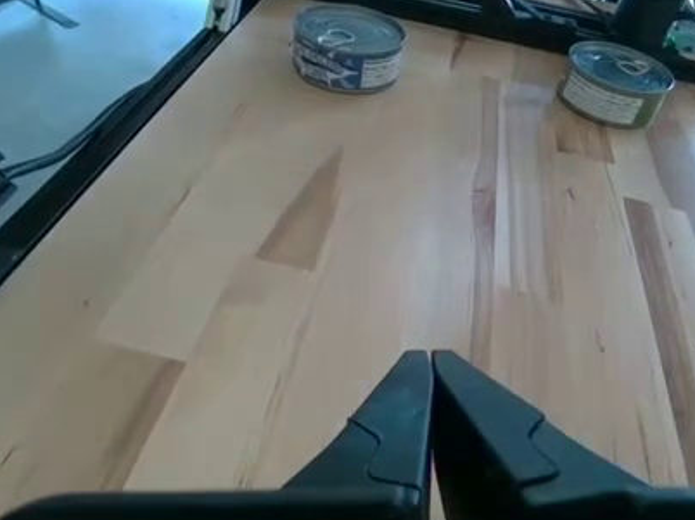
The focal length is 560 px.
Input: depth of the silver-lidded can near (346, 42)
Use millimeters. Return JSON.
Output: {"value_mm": 405}
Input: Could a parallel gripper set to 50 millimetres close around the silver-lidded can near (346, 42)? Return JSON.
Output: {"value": false}
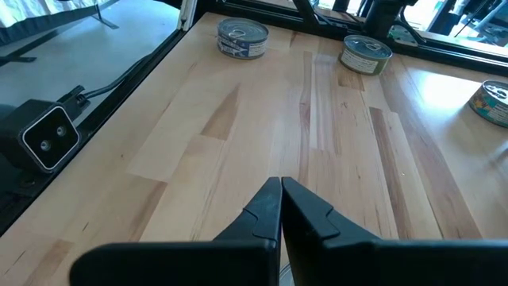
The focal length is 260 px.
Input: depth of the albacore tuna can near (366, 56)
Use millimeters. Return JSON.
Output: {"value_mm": 431}
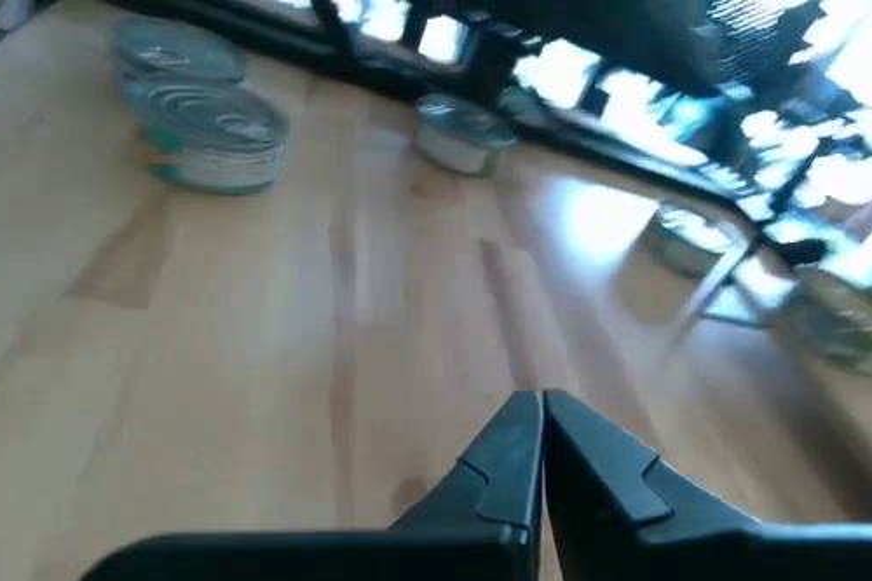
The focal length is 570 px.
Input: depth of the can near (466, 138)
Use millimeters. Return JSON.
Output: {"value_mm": 478}
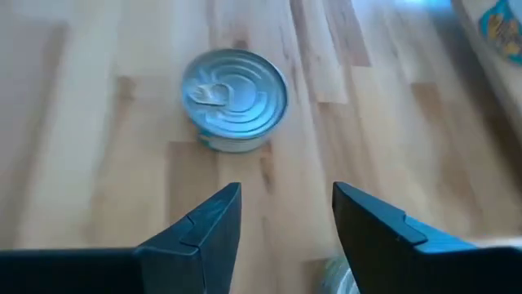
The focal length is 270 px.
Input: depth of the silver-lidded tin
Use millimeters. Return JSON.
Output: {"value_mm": 215}
